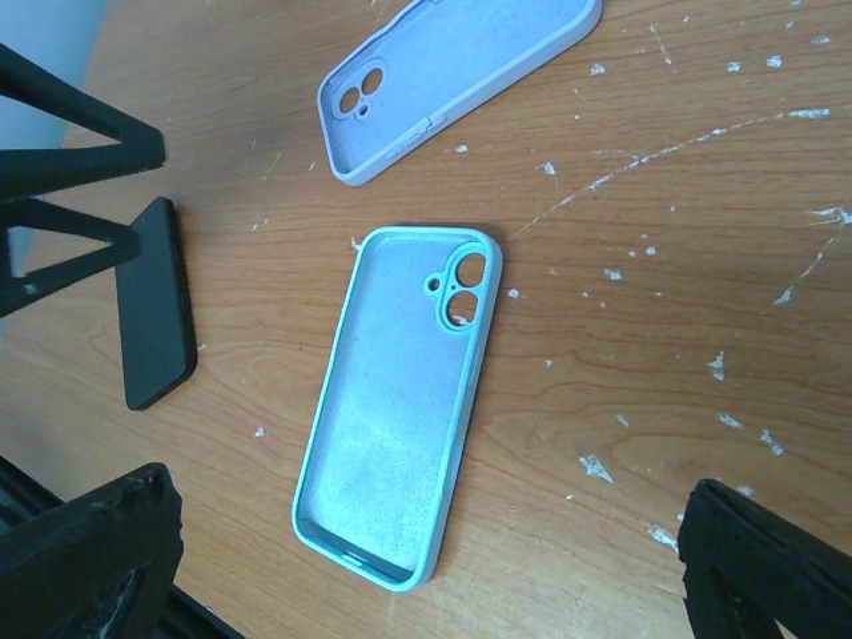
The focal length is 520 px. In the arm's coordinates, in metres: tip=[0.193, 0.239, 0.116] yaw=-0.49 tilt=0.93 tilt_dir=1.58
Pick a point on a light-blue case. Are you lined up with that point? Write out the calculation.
Light-blue case: pixel (382, 458)
Going straight down, the gripper lands at: (600, 485)
Error right in the picture ≈ -0.093 m
Error up in the picture ≈ 0.011 m
Picture right, in the arm's axes = (cos(yaw), sin(yaw)) = (cos(-0.49), sin(-0.49)) = (0.882, -0.471)
Picture up, in the arm's axes = (-sin(yaw), cos(yaw)) = (0.471, 0.882)
Move = error right × picture right + error up × picture up = -0.093 × (0.882, -0.471) + 0.011 × (0.471, 0.882) = (-0.077, 0.054) m
Target = tip + move = (0.193, 0.239) + (-0.077, 0.054) = (0.116, 0.293) m
Length of the move = √((-0.077)² + 0.054²) = 0.094 m
Lined up (within 0.02 m)? 0.094 ≥ 0.02, so no
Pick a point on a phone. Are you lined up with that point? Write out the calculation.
Phone: pixel (155, 313)
Going straight down, the gripper lands at: (600, 485)
Error right in the picture ≈ -0.282 m
Error up in the picture ≈ 0.109 m
Picture right, in the arm's axes = (cos(yaw), sin(yaw)) = (cos(-0.49), sin(-0.49)) = (0.882, -0.471)
Picture up, in the arm's axes = (-sin(yaw), cos(yaw)) = (0.471, 0.882)
Move = error right × picture right + error up × picture up = -0.282 × (0.882, -0.471) + 0.109 × (0.471, 0.882) = (-0.197, 0.229) m
Target = tip + move = (0.193, 0.239) + (-0.197, 0.229) = (-0.004, 0.468) m
Length of the move = √((-0.197)² + 0.229²) = 0.302 m
Lined up (within 0.02 m)? 0.302 ≥ 0.02, so no
